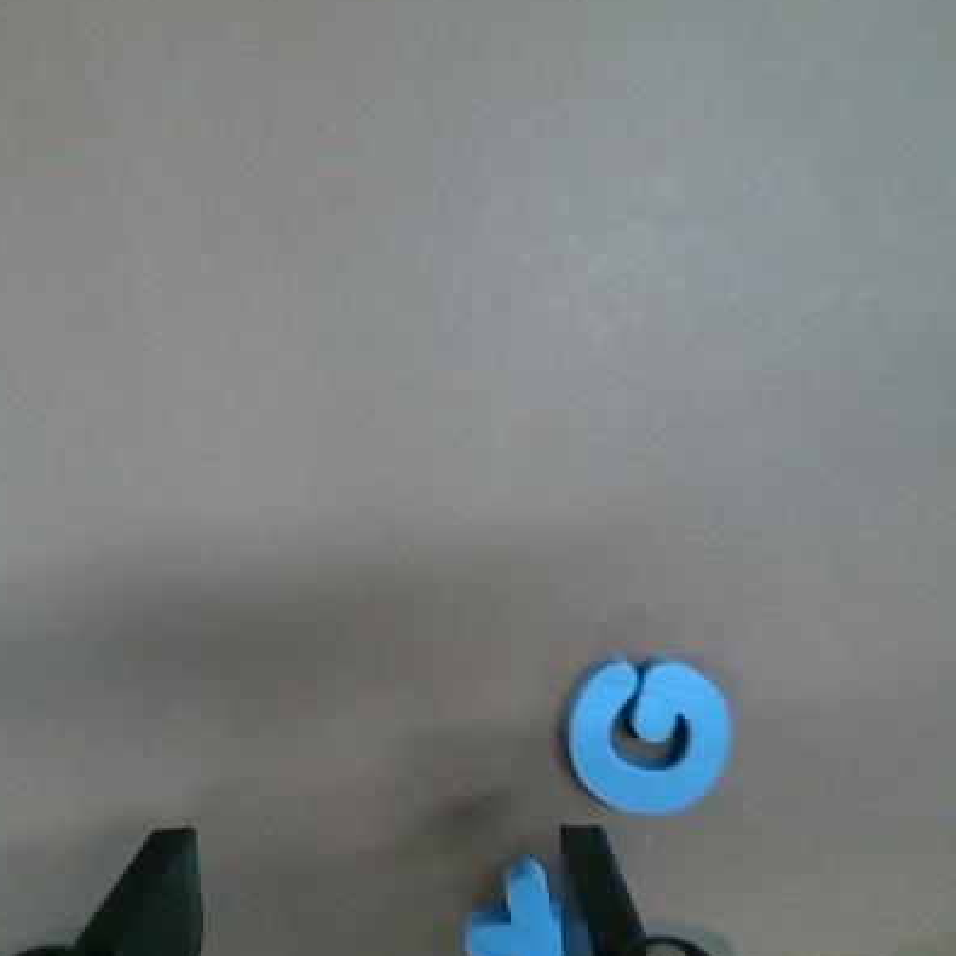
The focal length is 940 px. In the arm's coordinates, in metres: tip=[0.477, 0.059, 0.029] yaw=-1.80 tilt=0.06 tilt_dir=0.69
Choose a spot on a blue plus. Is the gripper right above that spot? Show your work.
Blue plus: pixel (521, 935)
Where the gripper would land: (393, 803)
Offset right in the picture: about 0.026 m
Offset up in the picture: about -0.027 m
Picture right, in the arm's axes = (cos(yaw), sin(yaw)) = (cos(-1.80), sin(-1.80)) = (-0.227, -0.974)
Picture up, in the arm's axes = (-sin(yaw), cos(yaw)) = (0.974, -0.227)
Move = offset right * picture right + offset up * picture up = 0.026 * (-0.227, -0.974) + (-0.027) * (0.974, -0.227) = (-0.032, -0.019) m
Target = tip + move = (0.477, 0.059) + (-0.032, -0.019) = (0.445, 0.040) m
Distance to move = sqrt((-0.032)^2 + (-0.019)^2) = 0.037 m
Lined up (within 0.02 m)? 0.037 >= 0.02, so no
